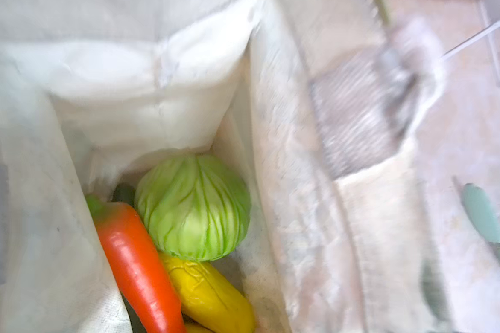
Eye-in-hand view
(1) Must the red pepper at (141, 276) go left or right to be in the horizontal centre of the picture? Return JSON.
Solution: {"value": "right"}
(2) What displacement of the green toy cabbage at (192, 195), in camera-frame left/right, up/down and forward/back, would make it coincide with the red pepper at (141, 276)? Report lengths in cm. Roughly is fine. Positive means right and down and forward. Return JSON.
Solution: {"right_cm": -4, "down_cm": 6, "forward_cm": -1}
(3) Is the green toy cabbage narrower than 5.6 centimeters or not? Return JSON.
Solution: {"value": false}
